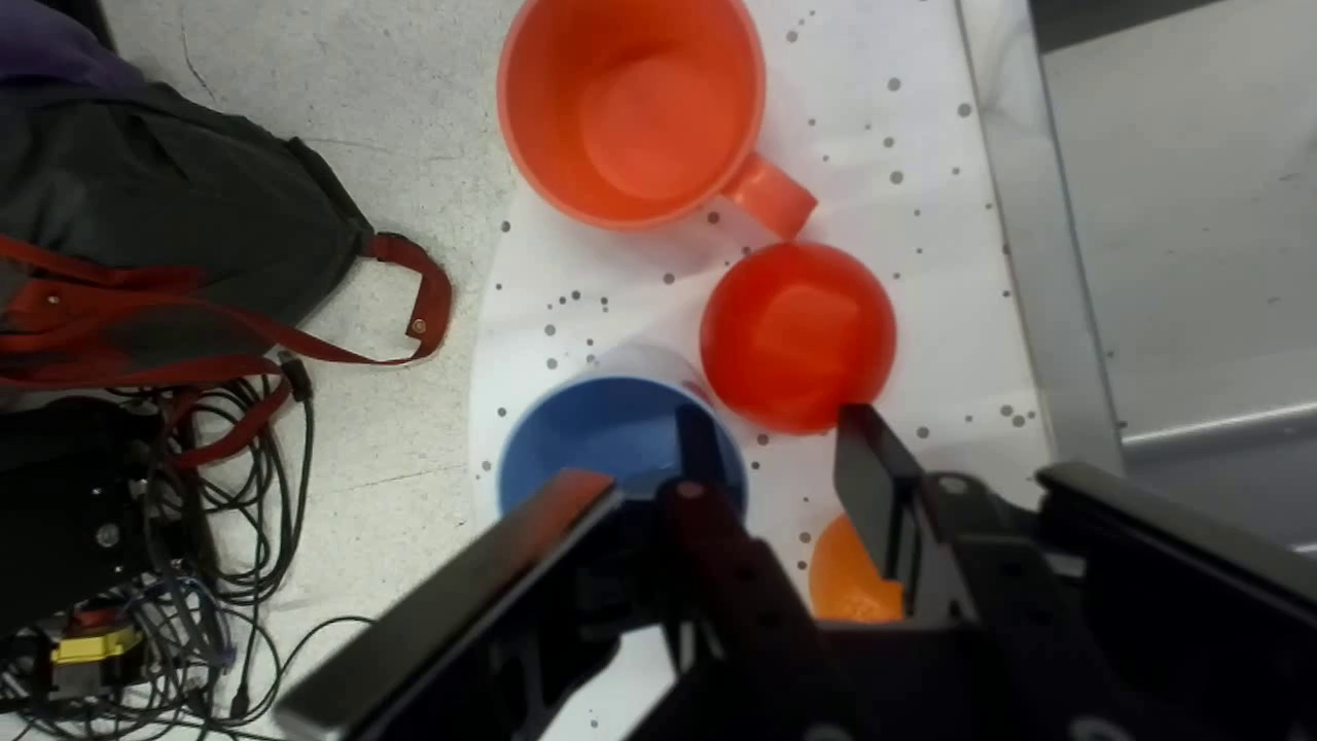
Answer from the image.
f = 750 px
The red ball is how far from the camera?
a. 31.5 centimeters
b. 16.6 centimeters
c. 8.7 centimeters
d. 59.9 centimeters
b. 16.6 centimeters

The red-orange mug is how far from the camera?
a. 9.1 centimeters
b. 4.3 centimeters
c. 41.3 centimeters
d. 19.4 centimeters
d. 19.4 centimeters

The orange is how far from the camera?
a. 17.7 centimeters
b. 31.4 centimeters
a. 17.7 centimeters

